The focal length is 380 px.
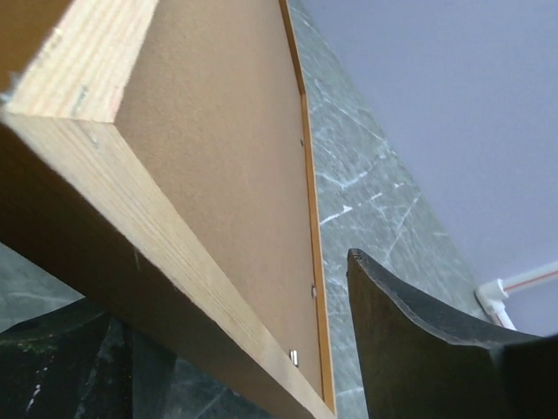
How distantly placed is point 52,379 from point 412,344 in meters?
0.064

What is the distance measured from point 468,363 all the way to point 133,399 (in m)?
0.078

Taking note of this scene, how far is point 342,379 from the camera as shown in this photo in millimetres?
358

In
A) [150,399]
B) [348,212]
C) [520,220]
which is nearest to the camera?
[150,399]

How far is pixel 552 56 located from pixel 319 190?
43.2cm

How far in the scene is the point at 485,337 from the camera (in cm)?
6.4

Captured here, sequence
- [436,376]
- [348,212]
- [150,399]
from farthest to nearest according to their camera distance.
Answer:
[348,212]
[150,399]
[436,376]

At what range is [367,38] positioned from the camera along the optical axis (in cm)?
74.1

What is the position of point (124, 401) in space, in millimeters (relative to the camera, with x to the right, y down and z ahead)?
(-35, 44, 88)

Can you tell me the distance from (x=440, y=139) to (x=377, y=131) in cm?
11.6

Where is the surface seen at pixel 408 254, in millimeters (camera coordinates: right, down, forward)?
(196, 68, 575)

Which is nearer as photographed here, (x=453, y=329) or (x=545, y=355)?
(x=545, y=355)

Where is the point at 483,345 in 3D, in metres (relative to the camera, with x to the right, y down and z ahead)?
(0.026, 0.017, 0.048)

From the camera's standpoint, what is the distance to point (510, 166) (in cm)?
64.2

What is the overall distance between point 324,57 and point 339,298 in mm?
503

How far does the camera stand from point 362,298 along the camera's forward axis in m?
0.120

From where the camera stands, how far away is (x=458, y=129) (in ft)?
2.224

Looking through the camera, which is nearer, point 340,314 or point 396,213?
point 340,314

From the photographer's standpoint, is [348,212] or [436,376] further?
[348,212]

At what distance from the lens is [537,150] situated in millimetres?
614

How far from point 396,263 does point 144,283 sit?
1.650 feet

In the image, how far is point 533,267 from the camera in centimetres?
64.8

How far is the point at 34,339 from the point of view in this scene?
6.1cm
